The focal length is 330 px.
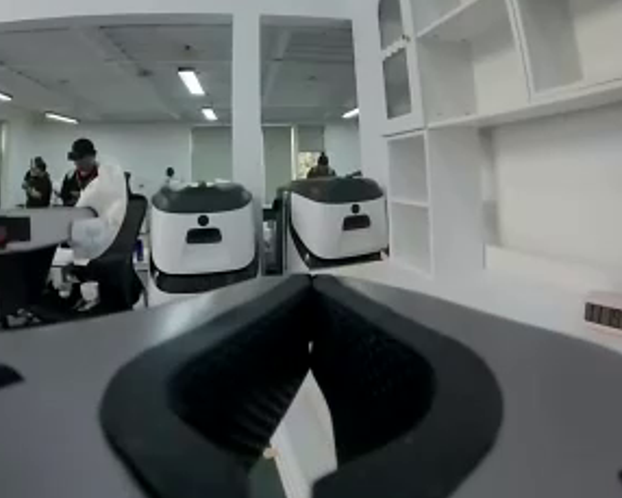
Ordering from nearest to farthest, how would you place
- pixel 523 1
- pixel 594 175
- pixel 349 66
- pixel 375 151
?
pixel 523 1 < pixel 594 175 < pixel 375 151 < pixel 349 66

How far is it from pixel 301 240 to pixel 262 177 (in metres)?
0.714

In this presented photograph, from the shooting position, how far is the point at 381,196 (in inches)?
71.27

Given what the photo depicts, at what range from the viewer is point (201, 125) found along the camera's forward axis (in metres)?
4.865

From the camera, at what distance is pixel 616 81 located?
1.305ft

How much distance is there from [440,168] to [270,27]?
7.453 ft

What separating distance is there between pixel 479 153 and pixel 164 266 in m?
1.435

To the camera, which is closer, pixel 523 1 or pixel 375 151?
pixel 523 1

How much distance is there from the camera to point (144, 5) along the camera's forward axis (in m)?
1.772

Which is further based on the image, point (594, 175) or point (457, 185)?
point (457, 185)

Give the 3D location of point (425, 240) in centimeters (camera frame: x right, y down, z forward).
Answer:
(46.5, -2.0, 133.9)

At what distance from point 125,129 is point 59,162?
4.302 ft

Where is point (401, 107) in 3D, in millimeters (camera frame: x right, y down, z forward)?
(326, -482, 1053)

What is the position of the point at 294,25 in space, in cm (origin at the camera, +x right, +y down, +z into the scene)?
(-14.1, -173.7, 215.4)

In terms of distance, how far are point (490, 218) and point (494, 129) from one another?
0.339 metres

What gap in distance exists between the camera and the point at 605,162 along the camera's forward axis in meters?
0.671

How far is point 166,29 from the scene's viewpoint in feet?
7.969

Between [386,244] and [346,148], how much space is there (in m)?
3.741

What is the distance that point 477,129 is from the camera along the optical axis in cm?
101.6

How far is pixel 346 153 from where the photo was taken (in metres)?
5.227

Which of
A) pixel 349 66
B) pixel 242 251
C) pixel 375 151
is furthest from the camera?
pixel 349 66

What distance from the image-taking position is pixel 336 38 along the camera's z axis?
2742 millimetres

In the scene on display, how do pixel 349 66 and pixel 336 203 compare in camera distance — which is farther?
pixel 349 66
